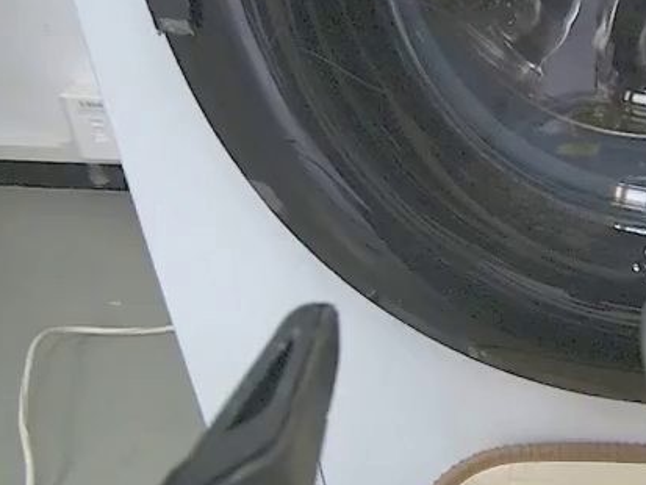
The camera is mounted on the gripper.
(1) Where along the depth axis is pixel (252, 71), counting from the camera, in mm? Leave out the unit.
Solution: 370
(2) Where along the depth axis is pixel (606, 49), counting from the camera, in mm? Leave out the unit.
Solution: 383
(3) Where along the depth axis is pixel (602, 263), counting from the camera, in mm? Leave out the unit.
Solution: 377
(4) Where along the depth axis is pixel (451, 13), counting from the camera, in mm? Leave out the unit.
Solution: 384
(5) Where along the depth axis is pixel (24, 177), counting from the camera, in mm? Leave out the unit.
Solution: 1272
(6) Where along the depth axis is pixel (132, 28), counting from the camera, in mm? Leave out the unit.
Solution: 408
